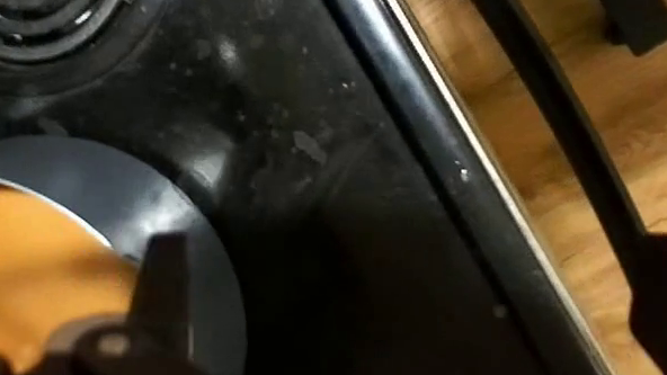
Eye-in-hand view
Query: How far back from the lens is pixel [421, 35]? In m, please.
Result: about 0.44 m
Query: Pixel [276, 50] is how far from the camera? In m, please.
Result: about 0.44 m
Query: How far is pixel [448, 217] from where the picture was taken? In m, please.
Result: about 0.45 m
Query: Is pixel [420, 176] nearer the camera than pixel [56, 189], or is it the reverse?
Result: pixel [56, 189]
